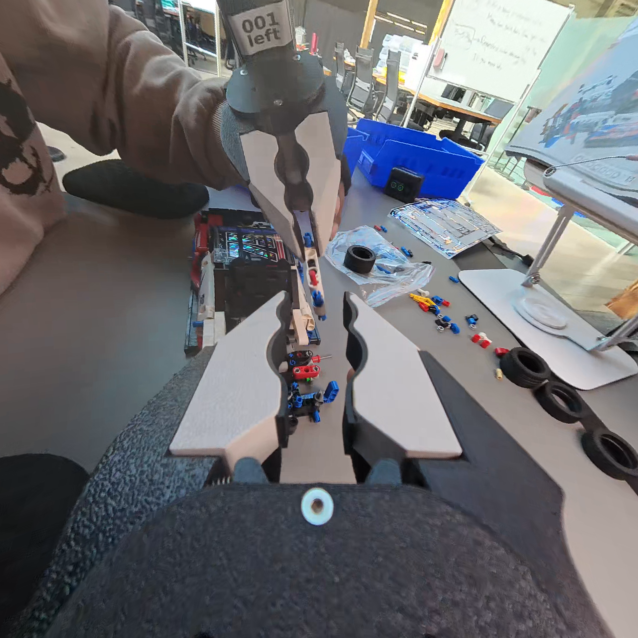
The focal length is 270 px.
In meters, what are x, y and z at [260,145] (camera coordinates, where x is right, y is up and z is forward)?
(-0.040, 0.120, 0.185)

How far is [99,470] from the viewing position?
0.061 meters

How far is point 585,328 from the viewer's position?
1.313 feet

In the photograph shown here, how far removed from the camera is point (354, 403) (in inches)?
2.93

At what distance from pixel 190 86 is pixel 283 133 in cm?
18.2

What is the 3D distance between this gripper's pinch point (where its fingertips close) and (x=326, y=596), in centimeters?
12.6

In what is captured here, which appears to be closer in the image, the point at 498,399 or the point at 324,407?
the point at 324,407

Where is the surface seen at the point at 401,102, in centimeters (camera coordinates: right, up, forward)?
(102.0, 267.8, 330.6)

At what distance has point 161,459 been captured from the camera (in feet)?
0.199

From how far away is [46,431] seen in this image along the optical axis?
17.9 cm

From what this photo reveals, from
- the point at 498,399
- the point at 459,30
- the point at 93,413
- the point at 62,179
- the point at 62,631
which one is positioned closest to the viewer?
the point at 62,631

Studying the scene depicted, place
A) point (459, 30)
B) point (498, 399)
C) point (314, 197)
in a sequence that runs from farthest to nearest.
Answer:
1. point (459, 30)
2. point (498, 399)
3. point (314, 197)

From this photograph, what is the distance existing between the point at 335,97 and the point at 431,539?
0.789 feet

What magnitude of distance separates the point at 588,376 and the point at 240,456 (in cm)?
44.0

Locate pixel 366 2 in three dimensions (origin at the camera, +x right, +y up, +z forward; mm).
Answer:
(792, 5251, 4445)

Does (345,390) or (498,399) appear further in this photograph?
(498,399)

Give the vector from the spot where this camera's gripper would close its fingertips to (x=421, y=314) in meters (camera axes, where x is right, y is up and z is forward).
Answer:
(0.134, -0.008, 0.200)

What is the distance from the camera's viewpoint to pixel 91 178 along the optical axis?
381 millimetres

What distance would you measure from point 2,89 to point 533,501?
0.448 meters

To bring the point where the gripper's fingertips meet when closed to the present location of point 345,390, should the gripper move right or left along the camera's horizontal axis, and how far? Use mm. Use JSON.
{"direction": "right", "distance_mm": 25}

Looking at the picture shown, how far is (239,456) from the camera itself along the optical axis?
0.210ft

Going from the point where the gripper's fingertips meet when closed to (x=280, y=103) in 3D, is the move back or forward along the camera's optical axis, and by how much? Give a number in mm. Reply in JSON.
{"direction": "forward", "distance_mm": 34}

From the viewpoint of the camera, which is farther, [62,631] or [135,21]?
[135,21]

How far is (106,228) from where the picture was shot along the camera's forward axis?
13.42 inches

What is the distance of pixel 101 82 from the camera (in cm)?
30.2

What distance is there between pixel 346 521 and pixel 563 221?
0.490 metres

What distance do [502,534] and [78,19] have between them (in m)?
0.492
